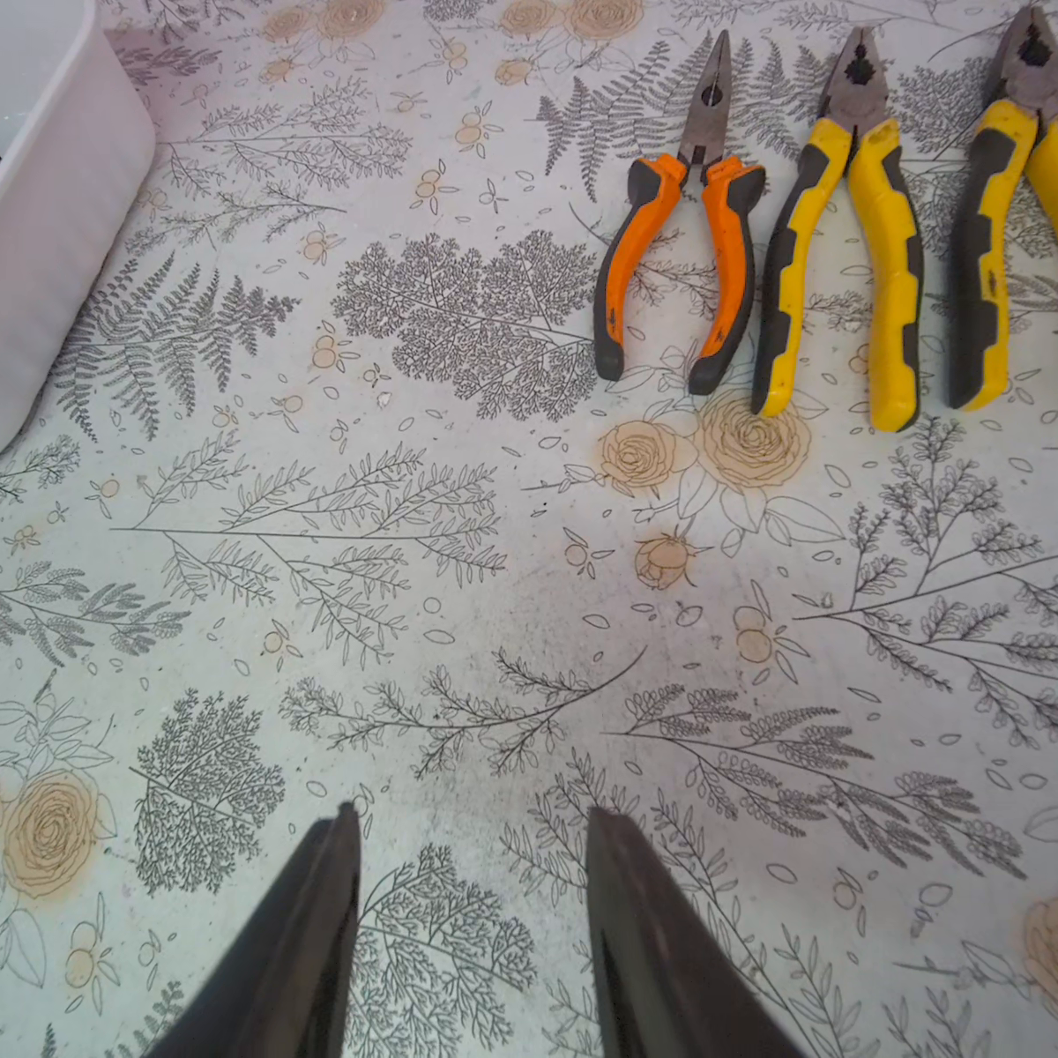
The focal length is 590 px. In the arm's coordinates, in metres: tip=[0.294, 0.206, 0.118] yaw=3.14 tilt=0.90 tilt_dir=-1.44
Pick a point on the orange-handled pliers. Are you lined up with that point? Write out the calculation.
Orange-handled pliers: pixel (733, 182)
Where the gripper would land if it went straight down: (520, 833)
Error right in the image ~ 0.094 m
Error up in the image ~ 0.218 m
Image right, in the arm's axes = (cos(yaw), sin(yaw)) = (cos(3.14), sin(3.14)) = (-1.000, 0.002)
Image up, in the arm's axes = (-sin(yaw), cos(yaw)) = (-0.002, -1.000)
Move = error right * image right + error up * image up = 0.094 * (-1.000, 0.002) + 0.218 * (-0.002, -1.000) = (-0.094, -0.218) m
Goal = tip + move = (0.294, 0.206) + (-0.094, -0.218) = (0.200, -0.012) m
Distance to move = sqrt((-0.094)**2 + (-0.218)**2) = 0.237 m
Lined up (within 0.02 m)? 0.237 >= 0.02, so no
